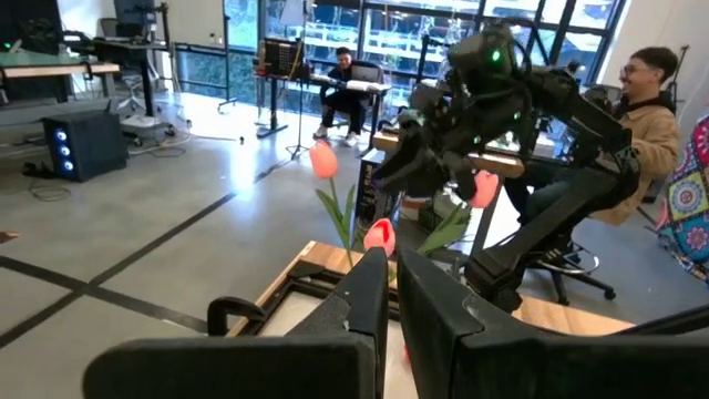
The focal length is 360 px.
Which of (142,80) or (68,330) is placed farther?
(142,80)

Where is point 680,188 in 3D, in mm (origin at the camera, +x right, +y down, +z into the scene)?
(2538, -112, 2795)

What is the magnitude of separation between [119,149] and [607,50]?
5.309 meters

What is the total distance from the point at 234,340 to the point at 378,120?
415.4cm

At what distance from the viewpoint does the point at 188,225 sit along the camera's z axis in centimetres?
243.4

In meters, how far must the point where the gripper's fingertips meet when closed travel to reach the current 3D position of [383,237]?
0.227

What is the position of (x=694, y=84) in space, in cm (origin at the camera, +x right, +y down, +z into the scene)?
(356.5, -125.6, 377.9)

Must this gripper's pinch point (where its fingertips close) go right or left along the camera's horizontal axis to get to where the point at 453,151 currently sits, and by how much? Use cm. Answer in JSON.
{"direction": "right", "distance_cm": 10.9}

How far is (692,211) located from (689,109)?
6.226 ft

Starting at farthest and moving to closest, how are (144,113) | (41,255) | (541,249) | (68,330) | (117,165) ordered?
(144,113)
(117,165)
(41,255)
(68,330)
(541,249)

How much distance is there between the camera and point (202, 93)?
5.155 metres

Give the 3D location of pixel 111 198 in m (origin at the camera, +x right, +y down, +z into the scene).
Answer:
(-1.834, -0.031, 2.645)

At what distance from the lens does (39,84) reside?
2784 mm

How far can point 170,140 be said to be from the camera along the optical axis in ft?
12.922

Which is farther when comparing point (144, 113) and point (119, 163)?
point (144, 113)

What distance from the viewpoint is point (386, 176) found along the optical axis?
491mm

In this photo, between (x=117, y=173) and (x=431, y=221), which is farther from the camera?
(x=117, y=173)

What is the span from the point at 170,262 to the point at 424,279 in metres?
2.294

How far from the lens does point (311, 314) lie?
0.065m

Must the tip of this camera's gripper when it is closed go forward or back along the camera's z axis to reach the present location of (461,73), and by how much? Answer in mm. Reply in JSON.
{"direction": "forward", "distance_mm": 319}

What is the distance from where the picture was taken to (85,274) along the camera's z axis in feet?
6.210

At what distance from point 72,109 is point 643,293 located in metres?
4.334

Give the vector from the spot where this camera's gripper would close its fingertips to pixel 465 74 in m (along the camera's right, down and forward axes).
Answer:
(0.118, -0.172, 0.318)

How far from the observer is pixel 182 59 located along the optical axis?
5.019 meters

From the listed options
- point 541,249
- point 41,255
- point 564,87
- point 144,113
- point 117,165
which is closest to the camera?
point 564,87

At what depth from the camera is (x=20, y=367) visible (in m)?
1.388

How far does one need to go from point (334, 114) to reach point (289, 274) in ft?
12.758
